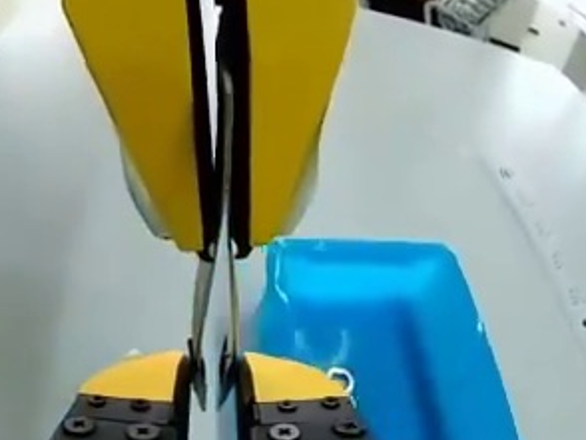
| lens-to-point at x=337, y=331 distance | 0.257 m. |
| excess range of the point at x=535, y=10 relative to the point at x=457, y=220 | 2.490 m. |
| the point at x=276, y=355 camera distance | 0.206 m. |
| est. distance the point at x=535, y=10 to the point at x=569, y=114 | 3.077 m. |
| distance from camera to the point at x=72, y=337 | 0.205 m. |
